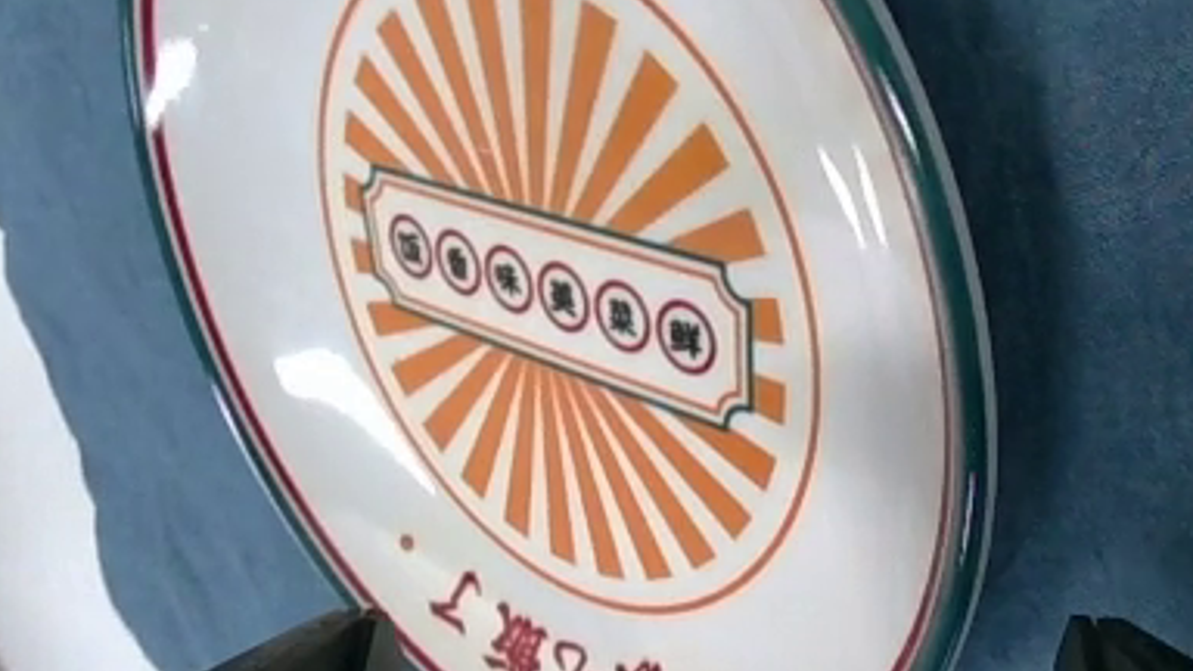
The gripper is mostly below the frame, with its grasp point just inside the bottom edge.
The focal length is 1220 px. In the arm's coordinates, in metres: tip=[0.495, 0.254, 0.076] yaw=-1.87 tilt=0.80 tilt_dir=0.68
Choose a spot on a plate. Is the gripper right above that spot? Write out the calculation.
Plate: pixel (557, 281)
Going straight down, the gripper lands at: (895, 538)
Gap right in the image ≈ -0.075 m
Gap up in the image ≈ 0.022 m
Image right, in the arm's axes = (cos(yaw), sin(yaw)) = (cos(-1.87), sin(-1.87)) = (-0.295, -0.956)
Image up, in the arm's axes = (-sin(yaw), cos(yaw)) = (0.956, -0.295)
Move = gap right * image right + gap up * image up = -0.075 * (-0.295, -0.956) + 0.022 * (0.956, -0.295) = (0.043, 0.065) m
Target = tip + move = (0.495, 0.254) + (0.043, 0.065) = (0.538, 0.319) m
Distance to move = sqrt(0.043^2 + 0.065^2) = 0.078 m
Lined up (within 0.02 m)? 0.078 >= 0.02, so no
